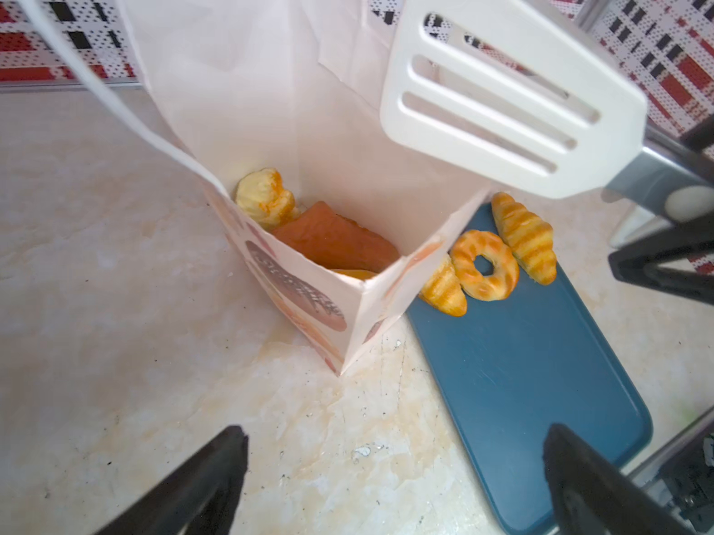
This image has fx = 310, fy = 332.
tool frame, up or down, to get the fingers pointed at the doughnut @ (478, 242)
Down.
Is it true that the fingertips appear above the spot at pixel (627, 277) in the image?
No.
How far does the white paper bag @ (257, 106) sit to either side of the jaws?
0.122 meters to the left.
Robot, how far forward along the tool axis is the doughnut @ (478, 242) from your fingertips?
0.353 meters.
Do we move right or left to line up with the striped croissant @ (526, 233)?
Right.
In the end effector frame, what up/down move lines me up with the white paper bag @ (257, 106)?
0.086 meters up.
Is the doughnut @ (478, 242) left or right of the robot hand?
Right.
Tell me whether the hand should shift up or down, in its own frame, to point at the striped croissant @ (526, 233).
Down.
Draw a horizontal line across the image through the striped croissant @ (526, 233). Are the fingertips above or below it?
Below.
